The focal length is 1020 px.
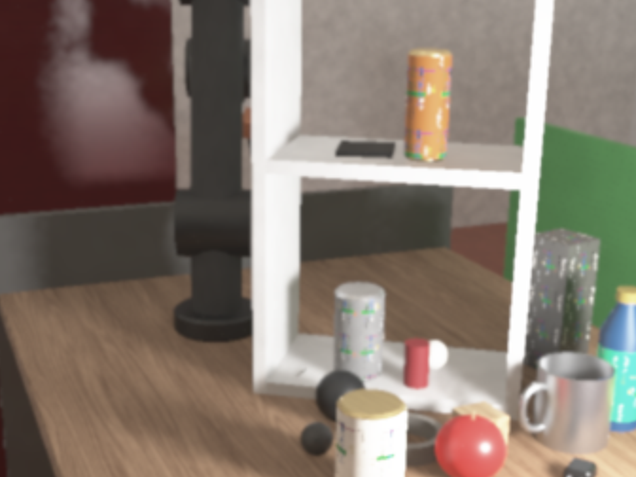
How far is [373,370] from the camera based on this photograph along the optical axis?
53.33 inches

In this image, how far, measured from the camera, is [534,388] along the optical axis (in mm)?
1195

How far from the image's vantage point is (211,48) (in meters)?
1.51

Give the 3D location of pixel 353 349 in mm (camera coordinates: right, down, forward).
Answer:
(47, 147, 1340)

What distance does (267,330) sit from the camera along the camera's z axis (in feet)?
4.40

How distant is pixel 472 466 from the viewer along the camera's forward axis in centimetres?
109.9

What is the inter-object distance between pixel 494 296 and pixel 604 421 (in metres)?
0.58

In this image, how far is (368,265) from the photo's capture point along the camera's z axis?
6.344 ft

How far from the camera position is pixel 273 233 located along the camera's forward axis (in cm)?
133.7

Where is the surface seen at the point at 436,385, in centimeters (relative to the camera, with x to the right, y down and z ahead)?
(15.8, 19.6, 135.1)

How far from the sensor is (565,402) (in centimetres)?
119.1
